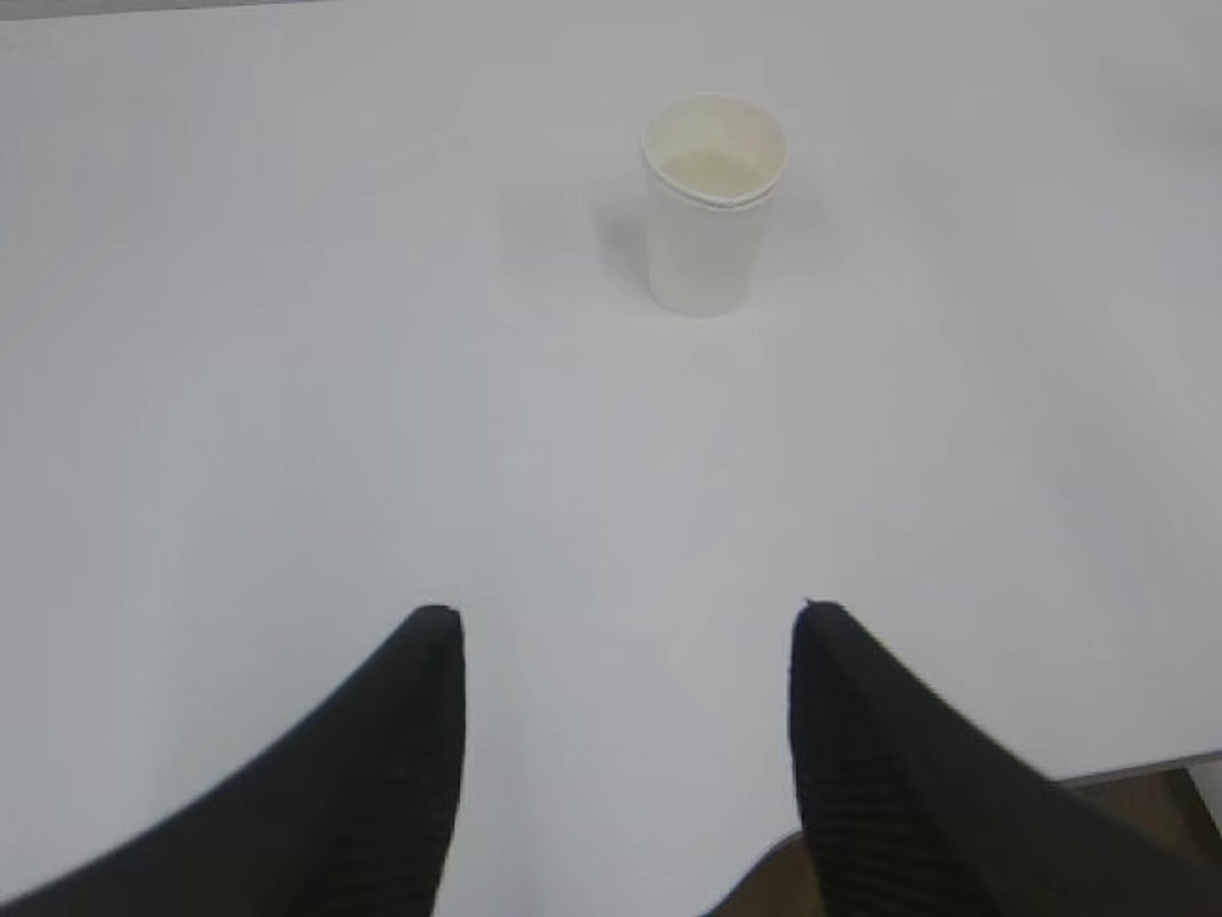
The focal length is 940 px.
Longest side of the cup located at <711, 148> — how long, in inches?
Around 4.1 in.
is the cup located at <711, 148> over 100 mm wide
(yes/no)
No.
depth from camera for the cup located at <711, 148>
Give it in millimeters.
Around 436 mm.
